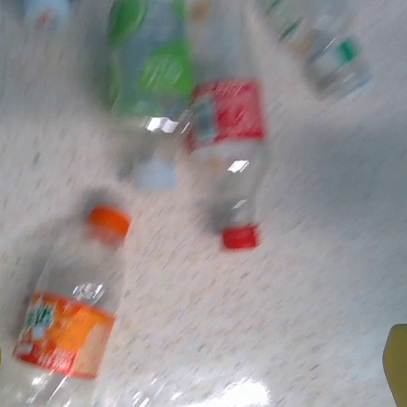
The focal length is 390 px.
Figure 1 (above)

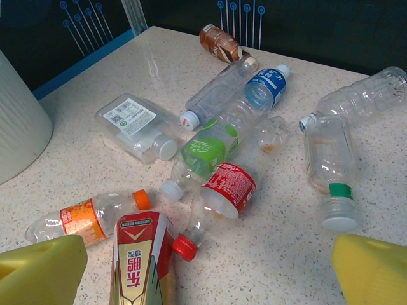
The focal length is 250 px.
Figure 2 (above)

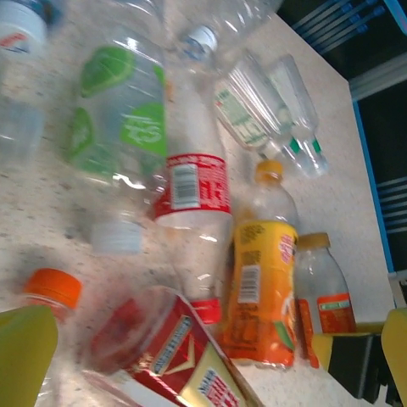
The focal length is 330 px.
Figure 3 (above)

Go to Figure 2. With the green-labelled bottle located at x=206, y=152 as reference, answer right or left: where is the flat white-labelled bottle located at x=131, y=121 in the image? left
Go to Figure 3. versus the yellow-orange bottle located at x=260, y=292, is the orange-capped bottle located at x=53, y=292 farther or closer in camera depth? closer
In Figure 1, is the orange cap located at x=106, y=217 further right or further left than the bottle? right
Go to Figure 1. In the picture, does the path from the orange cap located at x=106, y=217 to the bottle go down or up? down
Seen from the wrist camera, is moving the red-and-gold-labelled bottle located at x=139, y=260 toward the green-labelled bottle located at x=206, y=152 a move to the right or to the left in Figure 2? right
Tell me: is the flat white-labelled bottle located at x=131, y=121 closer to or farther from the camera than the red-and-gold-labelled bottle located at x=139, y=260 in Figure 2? farther
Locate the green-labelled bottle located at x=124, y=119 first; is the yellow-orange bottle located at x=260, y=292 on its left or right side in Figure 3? right
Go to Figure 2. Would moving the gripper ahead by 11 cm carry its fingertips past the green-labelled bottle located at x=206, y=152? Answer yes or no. No.
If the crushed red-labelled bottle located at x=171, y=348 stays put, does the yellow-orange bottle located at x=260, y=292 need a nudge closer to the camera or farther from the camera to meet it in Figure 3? closer
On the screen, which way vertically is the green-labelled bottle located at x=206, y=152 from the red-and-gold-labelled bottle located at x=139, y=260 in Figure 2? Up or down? up
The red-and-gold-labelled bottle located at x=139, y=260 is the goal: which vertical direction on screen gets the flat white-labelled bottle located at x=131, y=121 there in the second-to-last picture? down
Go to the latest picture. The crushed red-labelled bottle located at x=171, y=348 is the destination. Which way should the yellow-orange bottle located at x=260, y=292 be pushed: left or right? left
